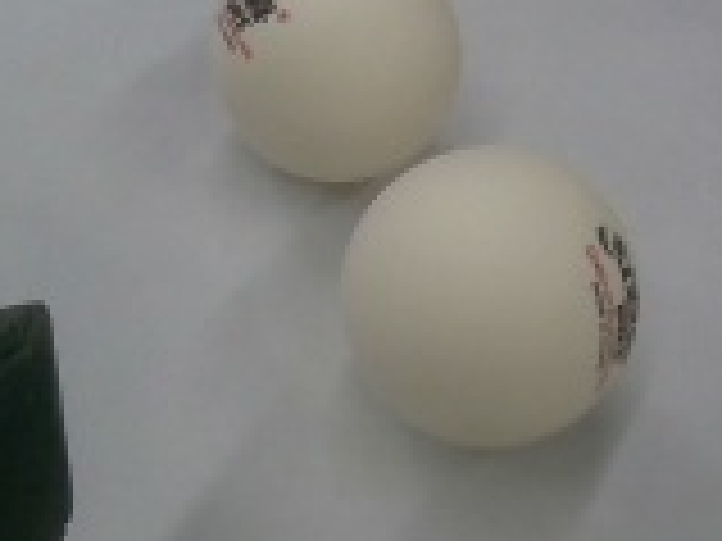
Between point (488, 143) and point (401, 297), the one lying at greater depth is point (488, 143).
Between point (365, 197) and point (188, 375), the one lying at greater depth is point (365, 197).
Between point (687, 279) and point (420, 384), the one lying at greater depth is point (687, 279).
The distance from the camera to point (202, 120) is 18 centimetres.
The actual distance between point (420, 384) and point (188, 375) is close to 4 centimetres.
